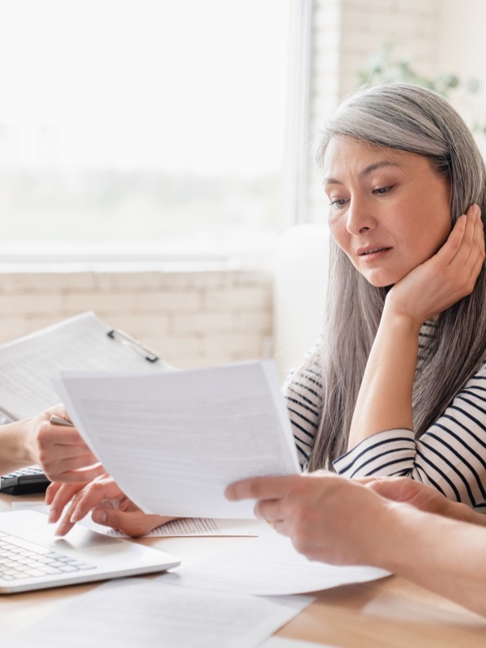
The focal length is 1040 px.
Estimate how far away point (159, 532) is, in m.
1.538
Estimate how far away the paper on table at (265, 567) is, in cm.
129.9
